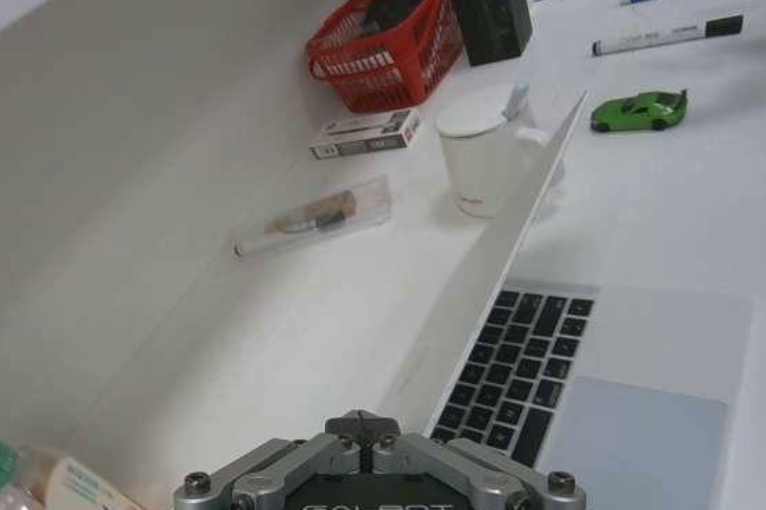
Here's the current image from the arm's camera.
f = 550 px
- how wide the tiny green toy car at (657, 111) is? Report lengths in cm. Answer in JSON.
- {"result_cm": 3.3}
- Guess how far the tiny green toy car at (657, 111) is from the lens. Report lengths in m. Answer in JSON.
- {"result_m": 0.497}
